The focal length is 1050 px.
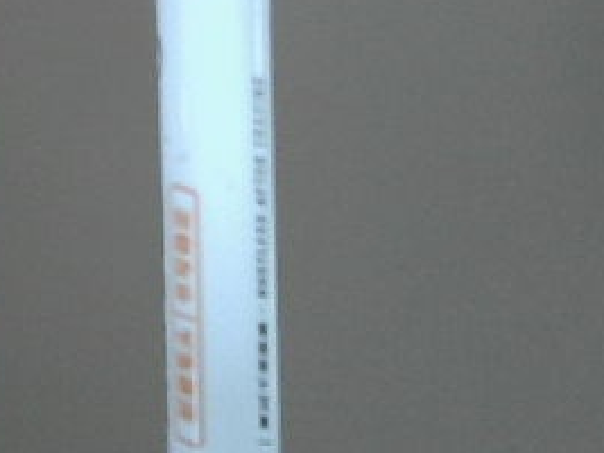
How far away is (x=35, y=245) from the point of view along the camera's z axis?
0.311 m

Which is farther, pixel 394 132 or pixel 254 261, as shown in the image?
pixel 394 132

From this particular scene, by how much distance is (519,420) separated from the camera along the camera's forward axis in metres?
0.352

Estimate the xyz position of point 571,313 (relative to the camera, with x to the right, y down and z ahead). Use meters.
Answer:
(0.085, 0.027, 0.355)

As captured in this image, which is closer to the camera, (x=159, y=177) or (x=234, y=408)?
(x=234, y=408)

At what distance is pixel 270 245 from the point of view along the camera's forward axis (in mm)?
130

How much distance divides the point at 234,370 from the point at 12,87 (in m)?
0.205

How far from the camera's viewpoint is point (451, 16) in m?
0.342

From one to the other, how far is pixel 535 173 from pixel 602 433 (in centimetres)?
8.6

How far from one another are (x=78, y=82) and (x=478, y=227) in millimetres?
135

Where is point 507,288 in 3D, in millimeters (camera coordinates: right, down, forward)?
(65, 19, 350)

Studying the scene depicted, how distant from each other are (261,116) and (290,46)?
0.206 m

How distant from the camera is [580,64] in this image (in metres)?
0.354

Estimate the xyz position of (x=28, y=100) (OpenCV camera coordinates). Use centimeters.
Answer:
(-8.2, -3.8, 30.9)

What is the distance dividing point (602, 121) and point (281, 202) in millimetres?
110

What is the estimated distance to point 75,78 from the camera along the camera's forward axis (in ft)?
1.024

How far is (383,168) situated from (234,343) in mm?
215

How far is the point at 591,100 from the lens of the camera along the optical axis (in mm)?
355

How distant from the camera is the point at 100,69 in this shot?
1.030ft

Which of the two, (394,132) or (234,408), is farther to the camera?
(394,132)

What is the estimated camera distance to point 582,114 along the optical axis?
35.5cm
